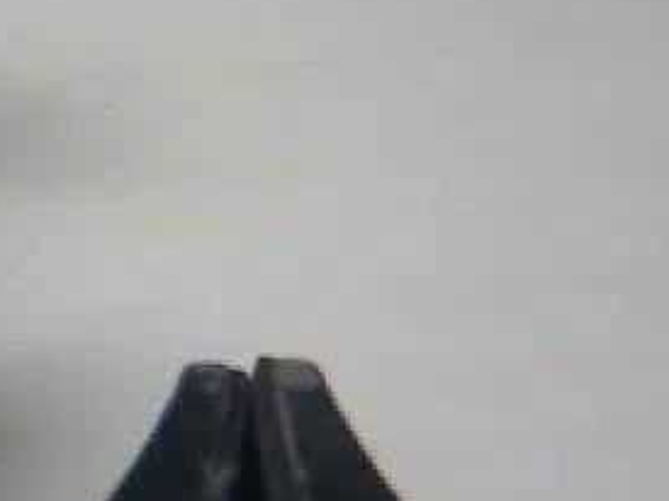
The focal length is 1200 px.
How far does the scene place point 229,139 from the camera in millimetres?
464

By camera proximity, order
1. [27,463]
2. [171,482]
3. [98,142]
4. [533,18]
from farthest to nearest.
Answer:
[533,18] → [98,142] → [27,463] → [171,482]

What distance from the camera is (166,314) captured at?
38.7 cm

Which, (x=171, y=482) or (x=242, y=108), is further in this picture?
(x=242, y=108)

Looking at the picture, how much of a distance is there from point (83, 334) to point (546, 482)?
14.6 cm

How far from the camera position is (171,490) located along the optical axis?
0.299ft

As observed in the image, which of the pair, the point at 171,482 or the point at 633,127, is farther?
the point at 633,127

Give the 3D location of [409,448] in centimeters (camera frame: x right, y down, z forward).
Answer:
(2.1, 5.6, 35.0)

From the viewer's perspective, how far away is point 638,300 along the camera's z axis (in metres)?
0.401

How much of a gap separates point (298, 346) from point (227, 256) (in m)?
0.049

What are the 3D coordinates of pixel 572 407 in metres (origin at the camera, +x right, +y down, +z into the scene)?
(0.069, 0.045, 0.364)

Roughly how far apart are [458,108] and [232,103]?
0.301 feet

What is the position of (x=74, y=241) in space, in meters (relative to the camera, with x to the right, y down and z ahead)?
(-0.091, -0.003, 0.414)

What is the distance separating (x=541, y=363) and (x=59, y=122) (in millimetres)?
213

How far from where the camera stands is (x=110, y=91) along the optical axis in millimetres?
488

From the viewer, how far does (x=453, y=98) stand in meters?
0.492

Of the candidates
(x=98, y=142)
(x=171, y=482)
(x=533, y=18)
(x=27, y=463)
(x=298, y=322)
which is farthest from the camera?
(x=533, y=18)

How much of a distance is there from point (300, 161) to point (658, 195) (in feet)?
0.430

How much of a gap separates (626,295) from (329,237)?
0.327ft

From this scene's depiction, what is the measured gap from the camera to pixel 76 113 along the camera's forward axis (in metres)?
0.474

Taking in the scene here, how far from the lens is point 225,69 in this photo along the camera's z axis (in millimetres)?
504

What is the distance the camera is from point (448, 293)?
400 millimetres

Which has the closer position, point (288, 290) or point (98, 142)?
point (288, 290)
